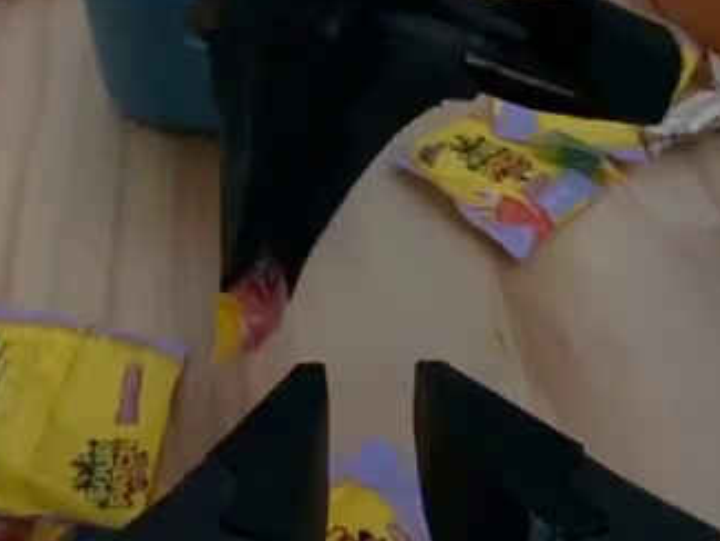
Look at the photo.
Of point (158, 402) and point (360, 131), which has the smaller depth?
Point (360, 131).

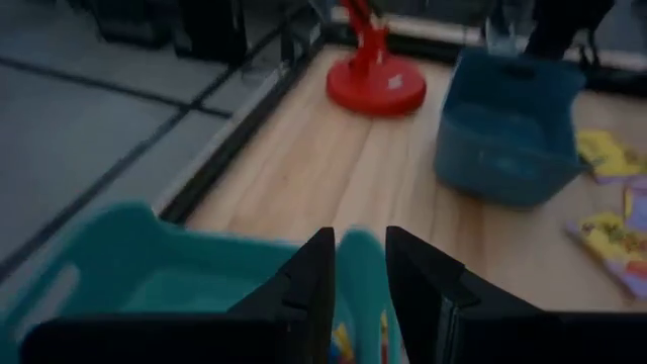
Of point (134, 230) and point (612, 308), which has the smaller depth?
Point (134, 230).

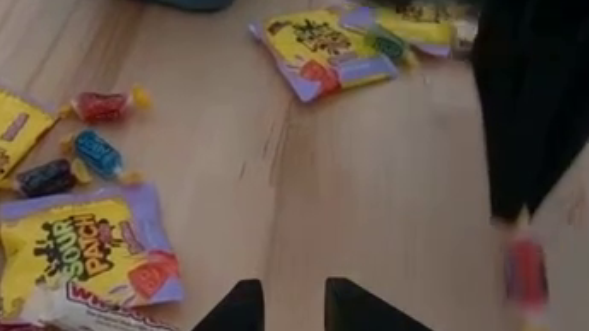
Of point (258, 267) and point (244, 74), which has the smaller depth?
Point (258, 267).

